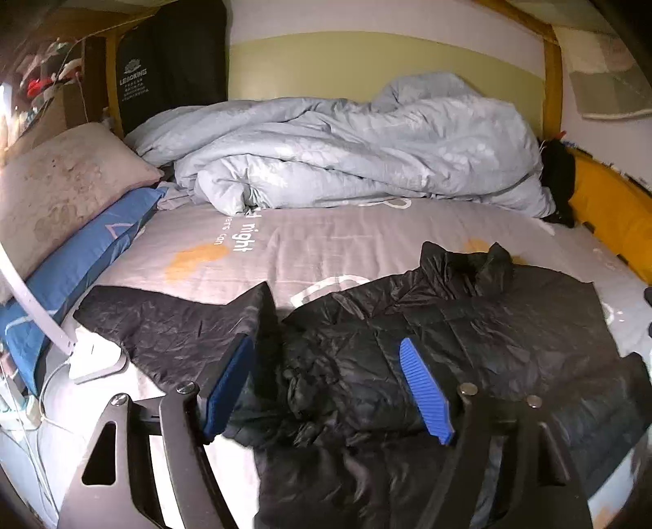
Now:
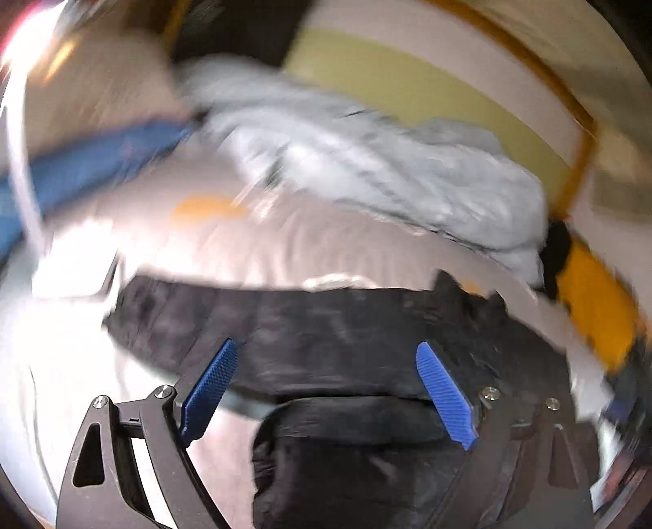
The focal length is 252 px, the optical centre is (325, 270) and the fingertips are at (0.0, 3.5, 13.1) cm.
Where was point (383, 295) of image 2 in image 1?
[365, 291]
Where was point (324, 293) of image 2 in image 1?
[311, 304]
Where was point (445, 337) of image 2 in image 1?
[442, 315]
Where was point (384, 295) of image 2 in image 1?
[366, 291]
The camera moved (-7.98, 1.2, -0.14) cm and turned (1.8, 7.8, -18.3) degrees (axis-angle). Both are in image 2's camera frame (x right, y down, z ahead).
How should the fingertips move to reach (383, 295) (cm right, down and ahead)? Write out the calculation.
In image 1: (365, 291)
Lens distortion: small
Corrected for the turn = (365, 291) rotated by (-1.8, -7.8, 18.3) degrees = (321, 305)
Parallax in x = 321 - 383 = -62 px
Pixels from centre = 321 - 325 = -4 px
Depth = (focal length · move right - pixels from centre · move ahead) / parallax = (252 · (-7.98) - (-4) · (-0.14)) / (-62) = (-2010.96 - 0.56) / (-62) = -2011.52 / (-62) = 32.4 cm
Right of the camera ≈ 7.6 cm
Down from the camera ≈ 3.3 cm
From the fingertips = (right, down, depth) - fingertips = (7.6, 3.3, 32.4) - (0.0, 3.5, 13.1) = (7.6, -0.2, 19.3) cm
Between the fingers? no
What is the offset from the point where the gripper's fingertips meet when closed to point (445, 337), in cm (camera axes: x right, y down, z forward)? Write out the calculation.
In image 1: (442, 315)
Lens distortion: too large to triangulate
Estimated depth ≈ 29.4 cm
Right of the camera ≈ 15.7 cm
Down from the camera ≈ 8.8 cm
From the fingertips = (right, down, depth) - fingertips = (15.7, 8.8, 29.4) - (0.0, 3.5, 13.1) = (15.7, 5.3, 16.3) cm
Between the fingers? no
